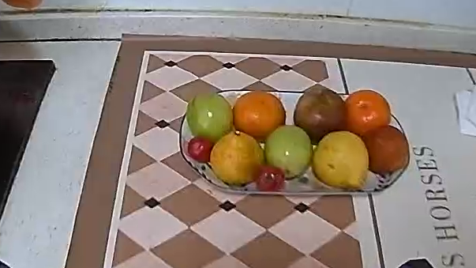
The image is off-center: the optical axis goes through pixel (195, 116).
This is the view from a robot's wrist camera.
**Question:** Give the yellow lemon's coordinates in the camera frame, in m, with axes x right, y down, z forward.
**Answer:** (0.150, 0.038, 0.506)

